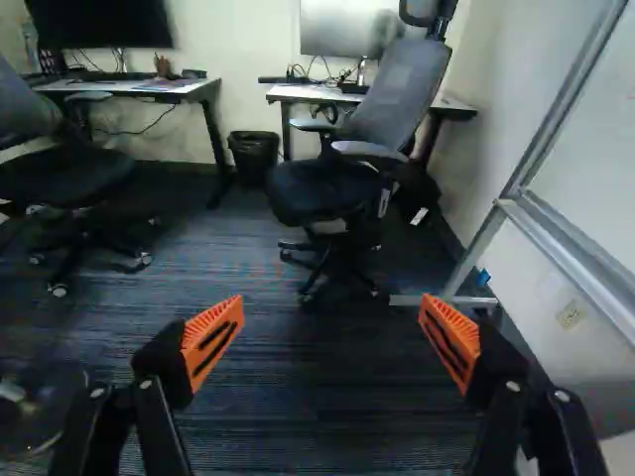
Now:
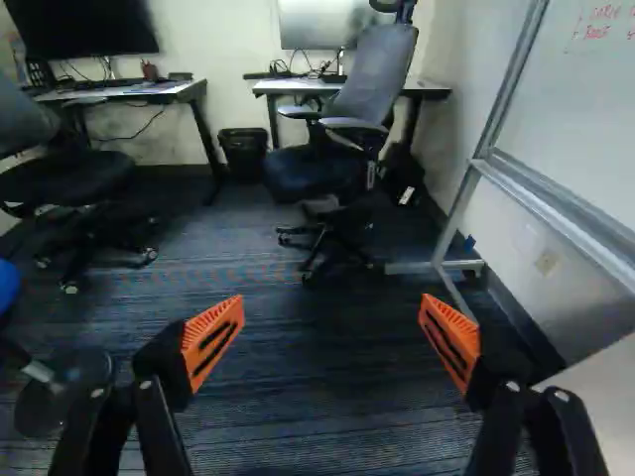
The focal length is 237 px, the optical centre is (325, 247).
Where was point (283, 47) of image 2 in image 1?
[302, 52]
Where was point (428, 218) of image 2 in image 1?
[440, 243]
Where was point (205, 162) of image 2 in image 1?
[213, 162]
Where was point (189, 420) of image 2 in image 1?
hidden
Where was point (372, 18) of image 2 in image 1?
[399, 27]
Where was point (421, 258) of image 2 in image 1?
[429, 288]
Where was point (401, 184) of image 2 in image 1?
[413, 204]
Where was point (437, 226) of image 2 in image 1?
[451, 257]
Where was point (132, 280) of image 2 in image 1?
[123, 286]
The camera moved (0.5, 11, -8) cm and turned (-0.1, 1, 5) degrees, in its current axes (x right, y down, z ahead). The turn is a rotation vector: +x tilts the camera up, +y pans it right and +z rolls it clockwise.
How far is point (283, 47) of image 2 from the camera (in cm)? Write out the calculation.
Same point in image 1: (302, 52)
Lens distortion: small
With the camera's turn undone = (302, 52) rotated by (0.1, -1, -5) degrees = (281, 54)
Disparity in y = 54 − 47 = 7 px, too small to triangulate
Depth by eye ≈ 157.3 cm
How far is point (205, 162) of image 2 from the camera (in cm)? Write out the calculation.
Same point in image 1: (213, 162)
Lens distortion: small
With the camera's turn undone = (213, 162) rotated by (0.1, -1, -5) degrees = (201, 171)
Disparity in y = 171 − 162 = 9 px, too small to triangulate
Depth by eye ≈ 216.2 cm
